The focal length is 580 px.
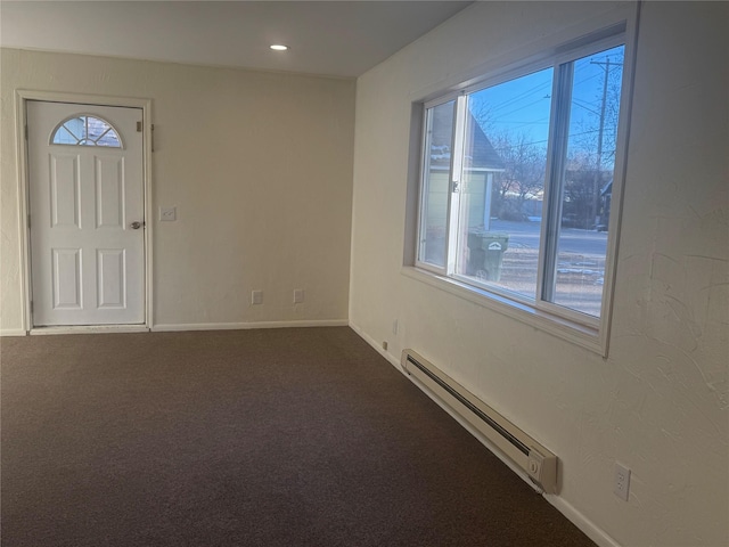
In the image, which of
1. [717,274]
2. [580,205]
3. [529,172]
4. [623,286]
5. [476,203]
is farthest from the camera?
[476,203]

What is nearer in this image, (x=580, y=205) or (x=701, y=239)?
(x=701, y=239)

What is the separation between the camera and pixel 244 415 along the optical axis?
3482 mm

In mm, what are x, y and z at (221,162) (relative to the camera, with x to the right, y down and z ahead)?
(-1323, -1028, 5332)

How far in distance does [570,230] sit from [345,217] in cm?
330

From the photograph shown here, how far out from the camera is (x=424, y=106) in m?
4.23

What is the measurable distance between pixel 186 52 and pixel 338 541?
4.05 metres

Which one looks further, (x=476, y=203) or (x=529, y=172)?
(x=476, y=203)

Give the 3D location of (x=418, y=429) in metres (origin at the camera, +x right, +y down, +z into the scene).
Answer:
(0.31, 0.90, 3.35)

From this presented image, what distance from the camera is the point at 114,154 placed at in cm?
509

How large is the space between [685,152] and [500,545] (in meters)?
1.61

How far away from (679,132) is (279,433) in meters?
2.44

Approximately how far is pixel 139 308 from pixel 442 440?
3361 mm

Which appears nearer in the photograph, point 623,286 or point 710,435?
point 710,435

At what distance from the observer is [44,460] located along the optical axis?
2826mm

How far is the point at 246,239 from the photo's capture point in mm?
5504

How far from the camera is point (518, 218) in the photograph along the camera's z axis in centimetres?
314

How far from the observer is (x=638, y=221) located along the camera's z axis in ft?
6.87

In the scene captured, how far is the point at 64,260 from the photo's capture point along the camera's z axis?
5117 mm

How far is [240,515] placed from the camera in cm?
242

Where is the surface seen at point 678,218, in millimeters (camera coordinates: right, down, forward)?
(1052, -185, 1931)

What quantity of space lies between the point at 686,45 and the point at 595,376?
1.25m

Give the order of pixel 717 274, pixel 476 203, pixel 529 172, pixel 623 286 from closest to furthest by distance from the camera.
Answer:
pixel 717 274, pixel 623 286, pixel 529 172, pixel 476 203
